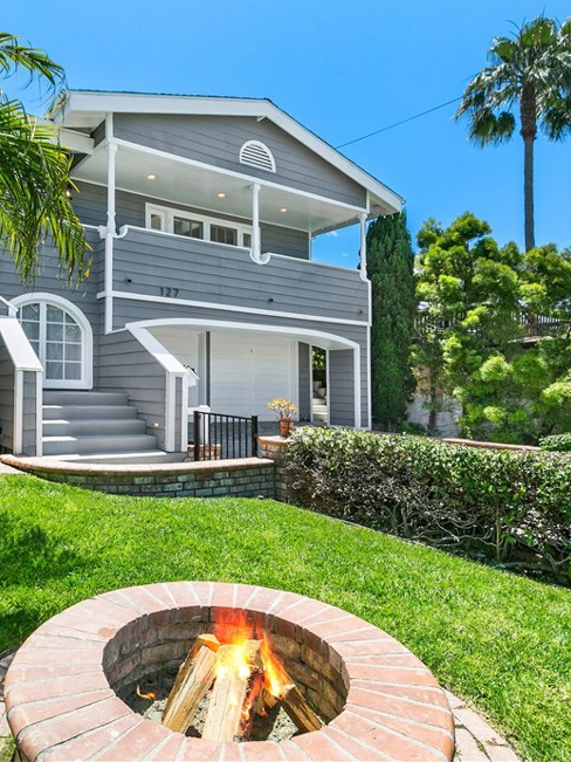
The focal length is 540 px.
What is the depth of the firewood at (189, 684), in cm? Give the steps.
Opposite edges: (211, 651), (168, 729)
True size ~ 36.6 cm
Size in the image = sqrt((211 - 168)**2 + (729 - 651)**2) = 89 px
Depth = focal length * true size / size in the image = 540 * 36.6 / 89 = 222.1 cm
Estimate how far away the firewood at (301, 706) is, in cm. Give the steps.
Opposite edges: (289, 687), (320, 729)
True size ~ 22.0 cm
Size in the image = sqrt((320 - 289)**2 + (729 - 687)**2) = 52 px
Depth = focal length * true size / size in the image = 540 * 22.0 / 52 = 228.5 cm
